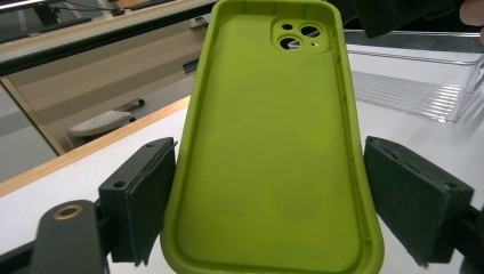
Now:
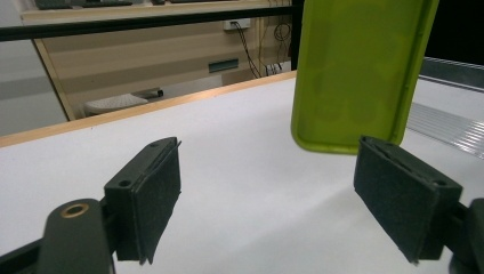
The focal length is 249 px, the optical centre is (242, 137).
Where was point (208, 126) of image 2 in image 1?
hidden
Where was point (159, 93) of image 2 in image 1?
[140, 102]
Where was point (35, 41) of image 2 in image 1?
[1, 79]
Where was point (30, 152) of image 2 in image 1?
[18, 202]
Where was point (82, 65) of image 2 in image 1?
[55, 92]
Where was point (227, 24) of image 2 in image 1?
[193, 21]
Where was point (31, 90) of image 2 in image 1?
[8, 129]
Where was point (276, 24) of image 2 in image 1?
hidden
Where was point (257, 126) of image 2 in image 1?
hidden
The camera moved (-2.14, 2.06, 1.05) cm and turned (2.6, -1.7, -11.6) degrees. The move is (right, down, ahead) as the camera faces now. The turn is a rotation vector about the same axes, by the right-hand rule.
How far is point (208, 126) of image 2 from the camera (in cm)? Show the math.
Same point in image 1: hidden, so can't triangulate
Estimated depth ≈ 36.3 cm
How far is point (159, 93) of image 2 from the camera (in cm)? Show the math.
Same point in image 1: (140, 102)
Lens distortion: small
Corrected for the turn = (140, 102) rotated by (-2.6, 1.7, 11.6) degrees = (157, 95)
Disparity in x = 157 - 159 = -2 px, too small to triangulate
Estimated depth ≈ 212.5 cm
